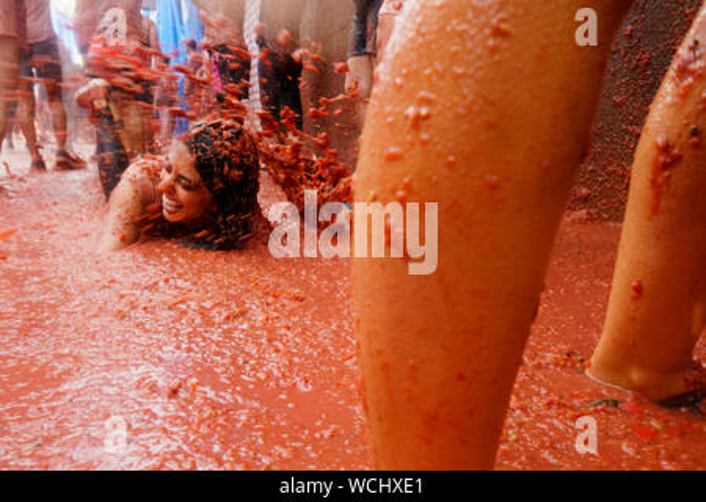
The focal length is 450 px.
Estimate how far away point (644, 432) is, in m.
0.940
